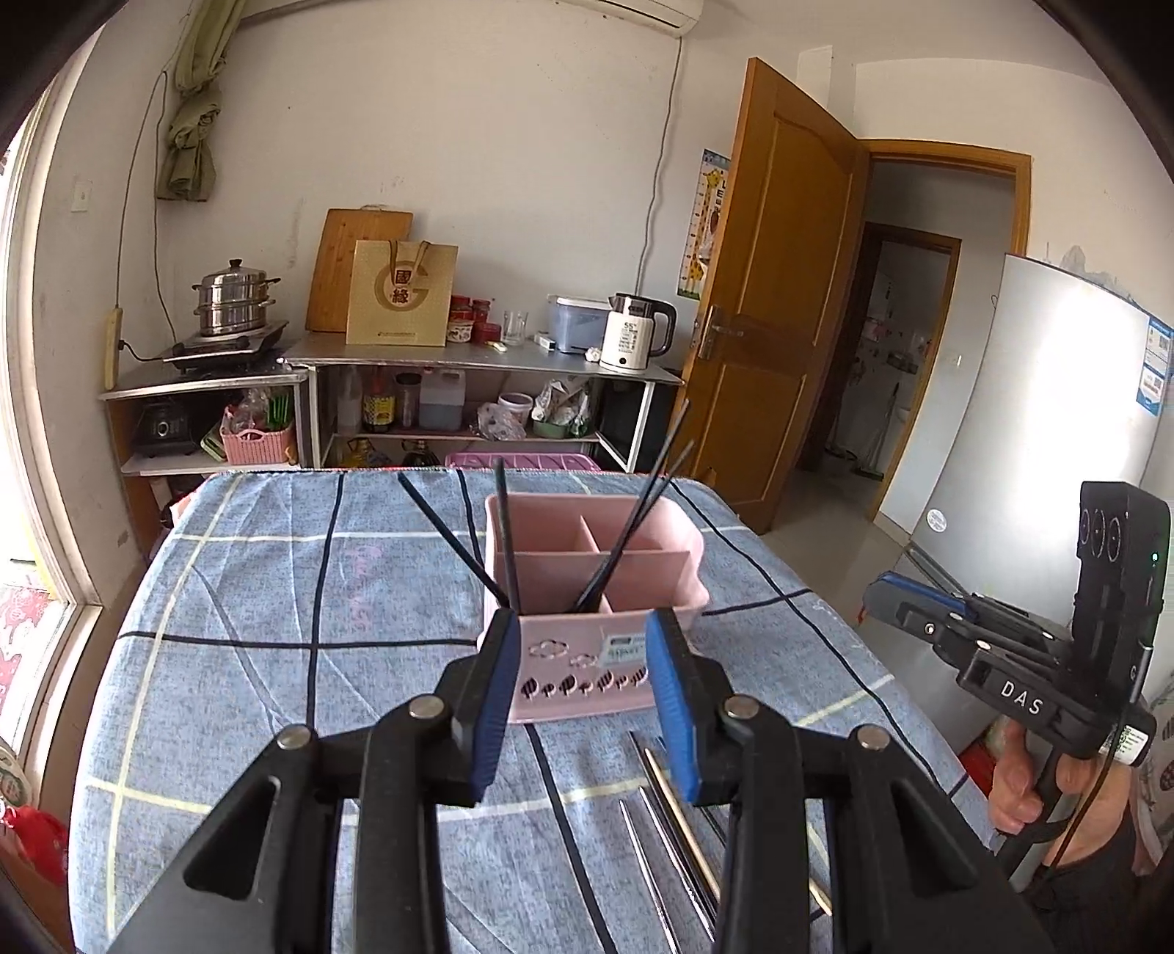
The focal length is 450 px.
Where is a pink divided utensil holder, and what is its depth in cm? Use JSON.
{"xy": [580, 660], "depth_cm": 28.9}
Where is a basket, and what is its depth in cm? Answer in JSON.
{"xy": [246, 448], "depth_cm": 98.9}
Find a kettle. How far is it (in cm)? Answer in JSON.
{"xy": [629, 329], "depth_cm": 124.3}
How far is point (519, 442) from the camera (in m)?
1.628
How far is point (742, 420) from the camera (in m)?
1.616
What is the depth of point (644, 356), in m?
1.298
